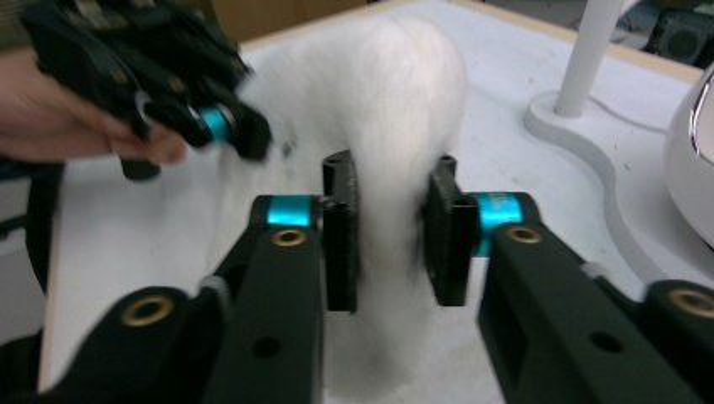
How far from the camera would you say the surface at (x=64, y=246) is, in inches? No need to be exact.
approx. 10 inches
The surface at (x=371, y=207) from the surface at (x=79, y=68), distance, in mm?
approx. 146 millimeters
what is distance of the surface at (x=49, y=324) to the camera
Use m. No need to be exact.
approx. 0.21 meters
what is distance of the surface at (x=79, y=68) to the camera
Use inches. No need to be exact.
approx. 6 inches
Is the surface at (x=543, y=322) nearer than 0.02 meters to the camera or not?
no
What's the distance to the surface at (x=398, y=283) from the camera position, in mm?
approx. 101 millimeters
